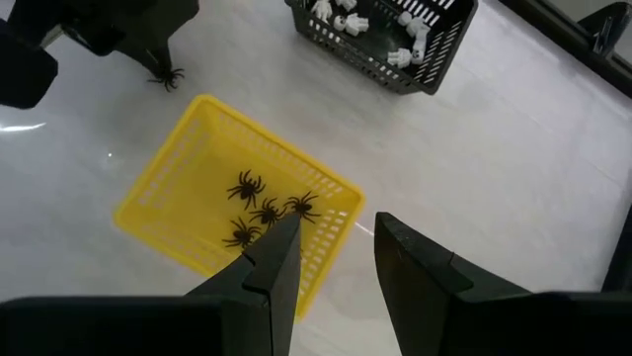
Fingertips to the black basket at column 434, row 54: how far? [inches]
10.9
Under 6.3 in from my fingertips to the slotted yellow basket at column 178, row 214? True or false?
false
